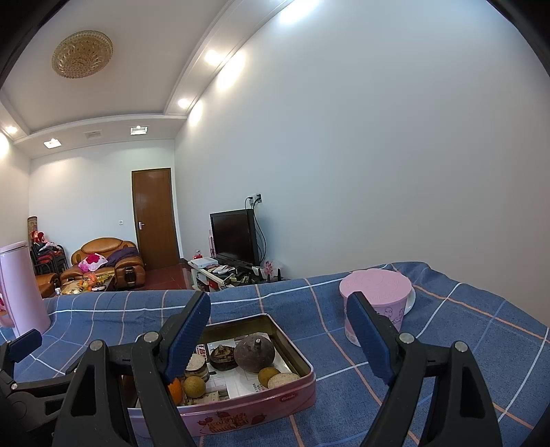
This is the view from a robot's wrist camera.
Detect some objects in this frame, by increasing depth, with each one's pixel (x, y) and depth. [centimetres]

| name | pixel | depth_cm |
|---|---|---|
| pink rectangular tin box | [263, 405] | 14.3 |
| orange fruit | [175, 389] | 16.0 |
| small yellow-brown fruit | [194, 386] | 17.8 |
| small yellow-brown fruit | [264, 375] | 19.4 |
| dark purple round fruit | [253, 353] | 21.5 |
| dark dried fruit | [222, 358] | 23.1 |
| pink paper bucket | [388, 292] | 23.8 |
| black television | [234, 236] | 181.7 |
| brown leather armchair | [129, 272] | 261.8 |
| brown wooden door | [154, 219] | 381.4 |

